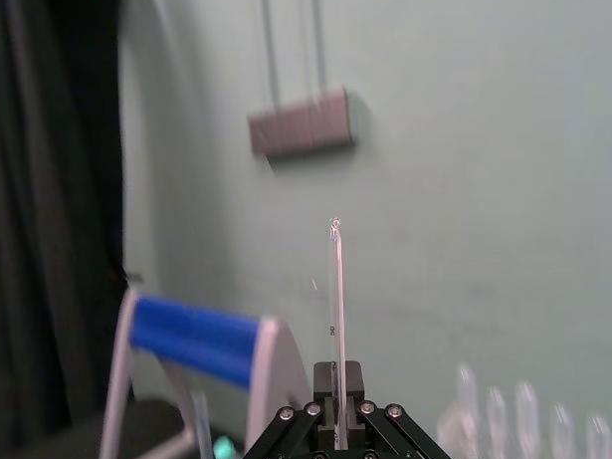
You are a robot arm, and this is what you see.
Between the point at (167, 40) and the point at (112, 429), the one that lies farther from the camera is the point at (167, 40).
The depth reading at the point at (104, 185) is 112.4 centimetres.
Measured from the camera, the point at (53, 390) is 91.9 centimetres away.
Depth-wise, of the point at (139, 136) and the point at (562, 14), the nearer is the point at (562, 14).
